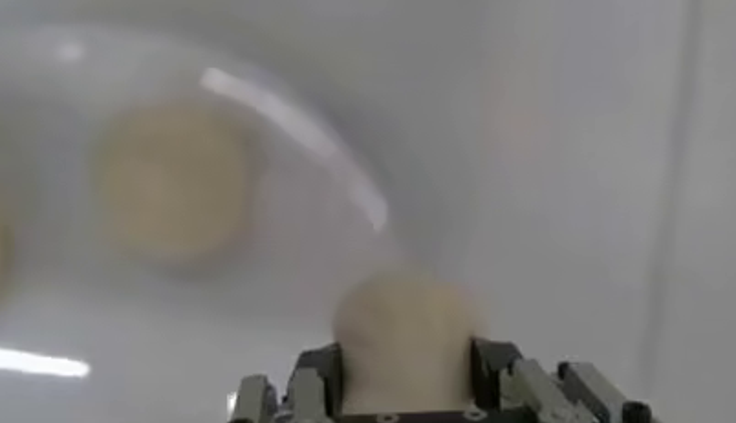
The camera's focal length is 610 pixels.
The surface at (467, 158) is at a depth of 39 cm.
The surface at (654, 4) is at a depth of 45 cm.
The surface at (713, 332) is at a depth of 44 cm.
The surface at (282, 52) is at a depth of 35 cm.
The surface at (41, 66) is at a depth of 29 cm.
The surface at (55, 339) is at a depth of 30 cm.
